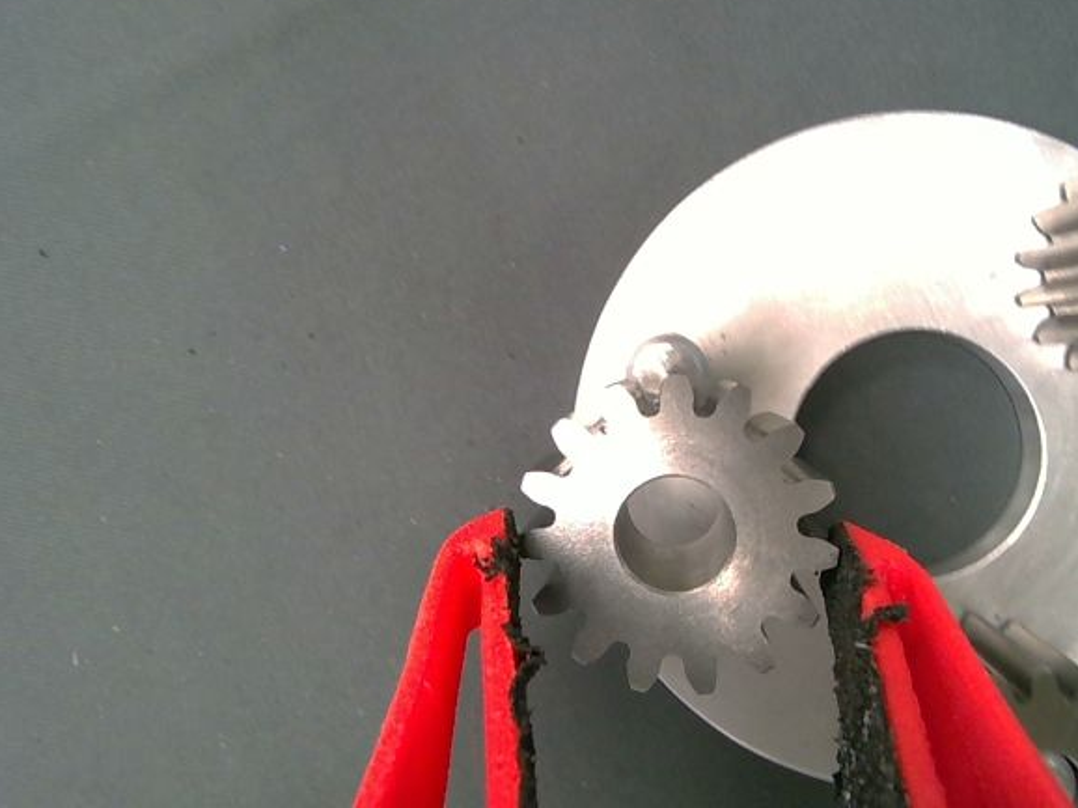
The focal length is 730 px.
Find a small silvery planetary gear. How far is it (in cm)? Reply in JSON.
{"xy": [691, 592], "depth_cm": 8.9}
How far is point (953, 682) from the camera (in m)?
0.071
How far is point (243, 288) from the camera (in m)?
0.152
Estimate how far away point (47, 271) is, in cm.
15.4
